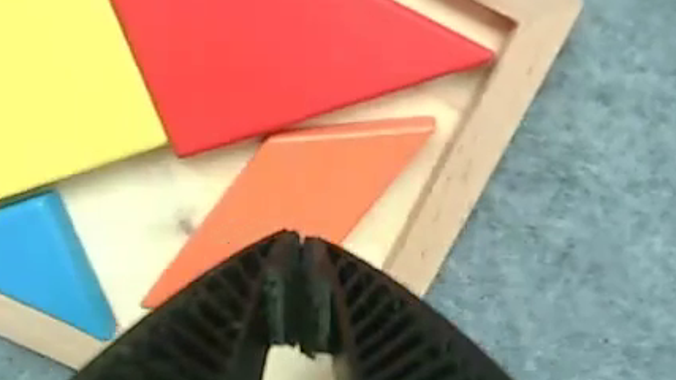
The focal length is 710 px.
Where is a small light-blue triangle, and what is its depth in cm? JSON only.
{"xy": [22, 250], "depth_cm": 15.1}
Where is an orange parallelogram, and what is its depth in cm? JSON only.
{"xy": [300, 190], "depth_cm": 14.6}
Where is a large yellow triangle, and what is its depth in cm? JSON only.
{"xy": [22, 86], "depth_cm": 14.3}
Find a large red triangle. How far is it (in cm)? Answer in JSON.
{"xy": [236, 22], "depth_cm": 13.8}
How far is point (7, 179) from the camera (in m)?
0.147
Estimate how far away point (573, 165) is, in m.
0.152
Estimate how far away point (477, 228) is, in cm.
15.5
